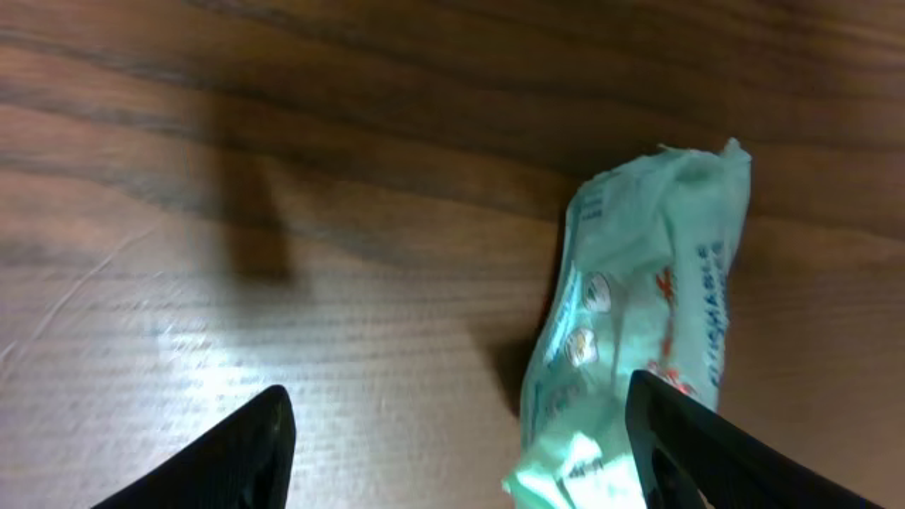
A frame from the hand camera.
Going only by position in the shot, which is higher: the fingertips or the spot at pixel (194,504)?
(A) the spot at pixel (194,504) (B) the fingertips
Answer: (B) the fingertips
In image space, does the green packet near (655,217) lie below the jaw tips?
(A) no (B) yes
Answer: (A) no
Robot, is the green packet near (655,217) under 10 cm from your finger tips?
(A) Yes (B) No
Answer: (A) Yes
